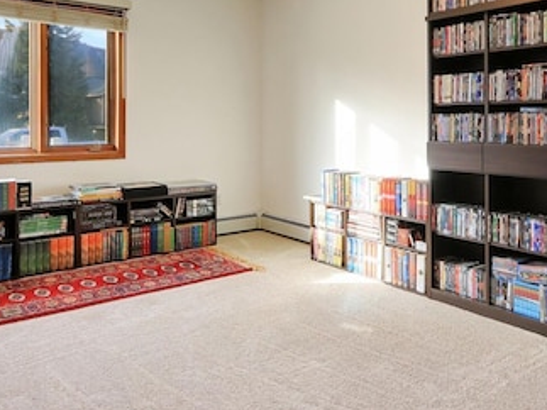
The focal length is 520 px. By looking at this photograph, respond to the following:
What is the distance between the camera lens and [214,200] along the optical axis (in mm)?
5419

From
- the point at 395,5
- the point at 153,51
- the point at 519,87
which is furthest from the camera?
the point at 153,51

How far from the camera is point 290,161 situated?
5.82 metres

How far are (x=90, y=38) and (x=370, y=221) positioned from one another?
3191 millimetres

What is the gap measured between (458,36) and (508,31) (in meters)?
0.38

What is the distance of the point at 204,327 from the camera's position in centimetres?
344

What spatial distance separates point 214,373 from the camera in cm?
284

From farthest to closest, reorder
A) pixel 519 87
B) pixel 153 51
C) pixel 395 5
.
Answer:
pixel 153 51 → pixel 395 5 → pixel 519 87

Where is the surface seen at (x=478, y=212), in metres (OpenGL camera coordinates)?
(1.41, -0.05, -3.56)

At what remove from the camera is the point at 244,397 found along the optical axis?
260 centimetres

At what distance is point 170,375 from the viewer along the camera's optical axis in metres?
2.83

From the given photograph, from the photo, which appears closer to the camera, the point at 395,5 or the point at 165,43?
the point at 395,5

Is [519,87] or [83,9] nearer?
[519,87]

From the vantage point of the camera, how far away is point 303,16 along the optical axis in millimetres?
5399

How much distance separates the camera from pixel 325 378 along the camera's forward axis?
2.76 m

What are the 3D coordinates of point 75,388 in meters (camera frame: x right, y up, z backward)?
(-0.95, -0.87, -2.72)

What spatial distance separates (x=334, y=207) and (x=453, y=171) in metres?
1.21

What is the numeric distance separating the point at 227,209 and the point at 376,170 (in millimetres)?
2012

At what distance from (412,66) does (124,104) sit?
9.26 ft

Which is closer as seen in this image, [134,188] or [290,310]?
[290,310]

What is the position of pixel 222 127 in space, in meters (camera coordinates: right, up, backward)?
(-0.57, 0.89, -5.92)

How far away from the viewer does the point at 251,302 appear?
388 centimetres

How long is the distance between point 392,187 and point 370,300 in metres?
0.91
